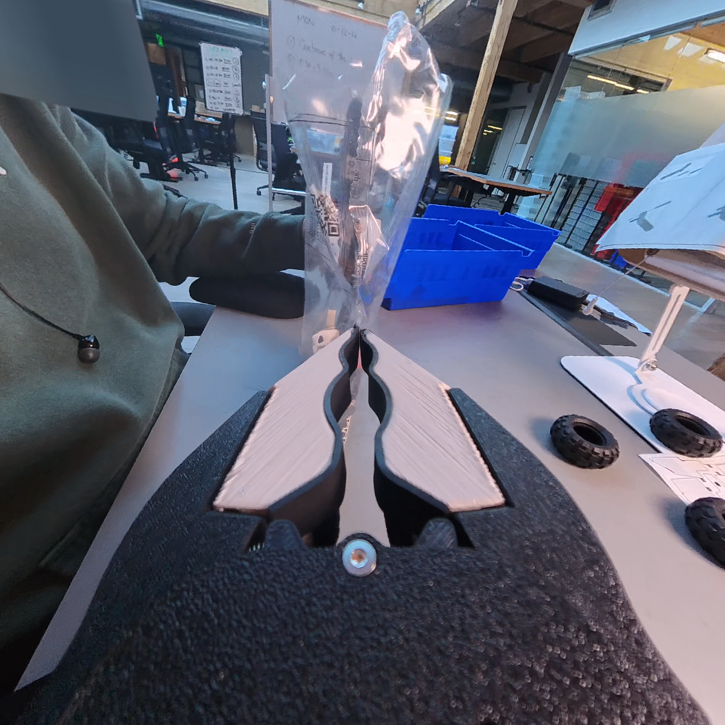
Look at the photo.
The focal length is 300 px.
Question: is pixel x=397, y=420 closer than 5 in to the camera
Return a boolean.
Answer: True

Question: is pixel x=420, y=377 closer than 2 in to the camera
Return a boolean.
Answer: False

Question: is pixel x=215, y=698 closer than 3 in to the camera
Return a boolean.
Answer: True

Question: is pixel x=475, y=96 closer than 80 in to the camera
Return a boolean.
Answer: False

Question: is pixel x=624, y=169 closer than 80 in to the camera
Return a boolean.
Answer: False

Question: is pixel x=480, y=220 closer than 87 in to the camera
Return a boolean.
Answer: True

